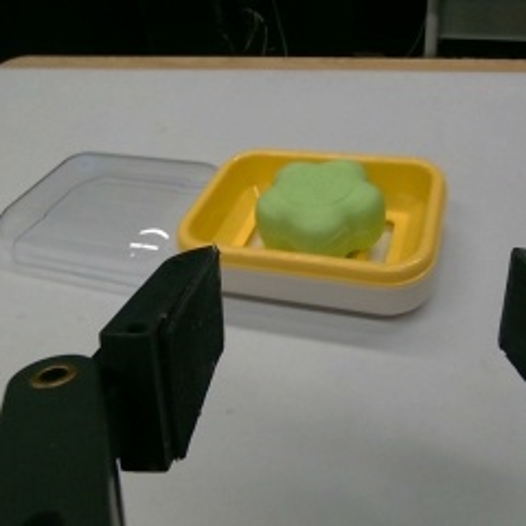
Input: Is the breadth of the yellow soap dish smaller than 9 cm?
Output: no
Input: Width of the green flower-shaped soap greater than 4 cm?
Output: yes
Input: Which is more close to camera, the lid or the green flower-shaped soap?
Output: the green flower-shaped soap
Input: How far away does the yellow soap dish sit from the point where this was shot? Answer in cm.
Output: 20.9 cm
